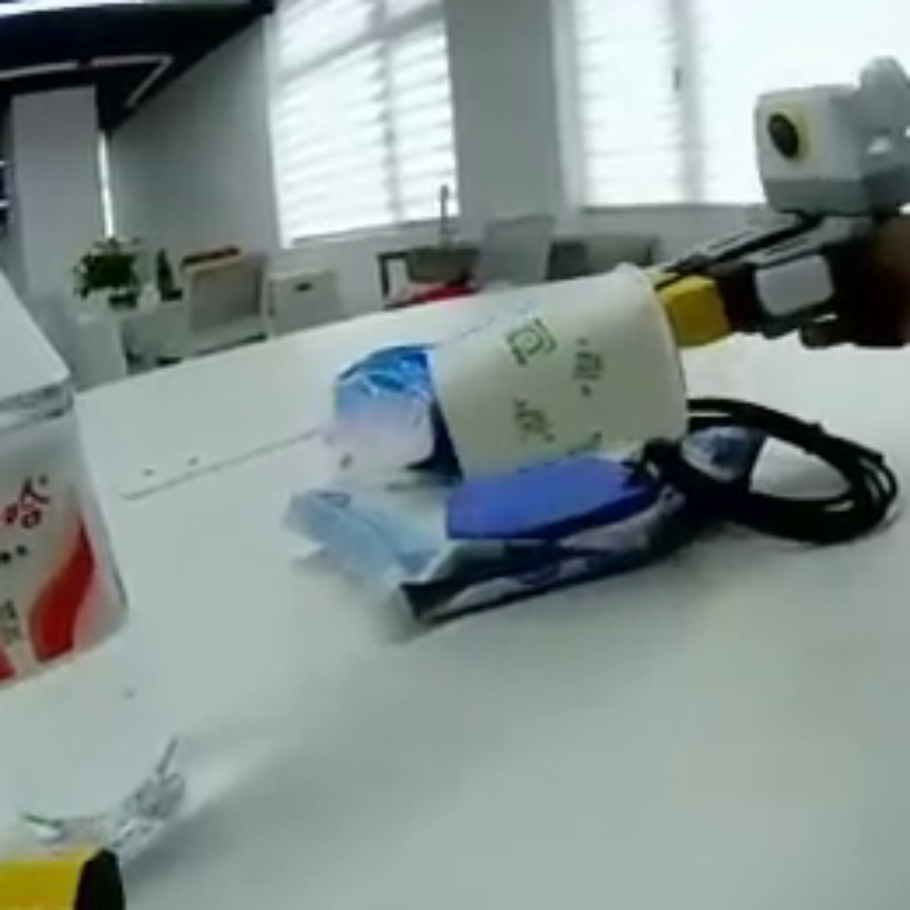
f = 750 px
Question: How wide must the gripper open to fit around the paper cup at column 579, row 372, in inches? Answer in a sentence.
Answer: The paper cup at column 579, row 372 measures 2.3 inches across.

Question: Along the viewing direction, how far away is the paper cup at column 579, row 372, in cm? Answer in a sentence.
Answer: Seen from the camera, the paper cup at column 579, row 372 lies at a depth of 25.3 centimetres.

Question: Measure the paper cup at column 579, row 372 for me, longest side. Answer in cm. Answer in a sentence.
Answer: The estimated length of the paper cup at column 579, row 372 is 8.4 centimetres.

